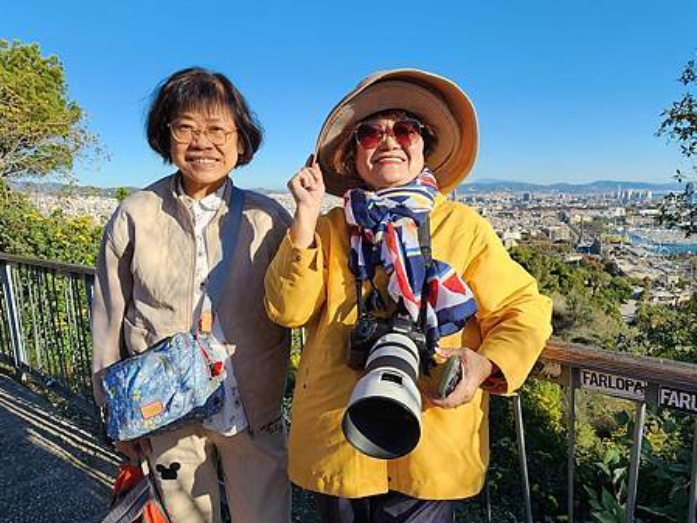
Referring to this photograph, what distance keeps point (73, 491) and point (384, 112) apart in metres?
2.78

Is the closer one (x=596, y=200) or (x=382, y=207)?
(x=382, y=207)

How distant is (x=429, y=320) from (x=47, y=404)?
13.4 feet

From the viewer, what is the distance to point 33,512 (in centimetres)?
286

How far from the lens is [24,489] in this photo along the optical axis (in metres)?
3.09

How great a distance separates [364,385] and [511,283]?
50cm

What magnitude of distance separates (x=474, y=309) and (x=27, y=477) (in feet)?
10.2

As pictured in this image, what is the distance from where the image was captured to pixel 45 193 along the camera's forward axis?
15416mm

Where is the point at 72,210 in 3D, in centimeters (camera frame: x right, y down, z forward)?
(-642, -119, 1316)

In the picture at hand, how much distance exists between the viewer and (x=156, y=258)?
5.53 ft

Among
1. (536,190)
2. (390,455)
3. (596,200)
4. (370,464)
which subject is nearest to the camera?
(390,455)

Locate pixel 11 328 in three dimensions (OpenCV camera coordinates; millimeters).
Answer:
(-2751, 549, 4619)

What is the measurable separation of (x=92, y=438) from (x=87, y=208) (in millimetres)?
11548

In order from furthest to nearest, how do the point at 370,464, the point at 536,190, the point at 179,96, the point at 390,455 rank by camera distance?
1. the point at 536,190
2. the point at 179,96
3. the point at 370,464
4. the point at 390,455

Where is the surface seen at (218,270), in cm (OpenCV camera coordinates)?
(-39, 3, 167)

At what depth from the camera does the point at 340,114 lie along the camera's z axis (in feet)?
5.00

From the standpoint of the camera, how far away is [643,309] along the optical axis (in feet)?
39.5

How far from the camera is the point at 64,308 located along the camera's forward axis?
4321 millimetres

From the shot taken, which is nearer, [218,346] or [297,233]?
[297,233]

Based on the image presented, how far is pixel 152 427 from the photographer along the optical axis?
1.59 metres

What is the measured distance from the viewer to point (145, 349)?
169 cm

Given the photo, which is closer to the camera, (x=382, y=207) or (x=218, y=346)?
(x=382, y=207)

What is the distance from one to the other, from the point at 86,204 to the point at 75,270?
44.0ft
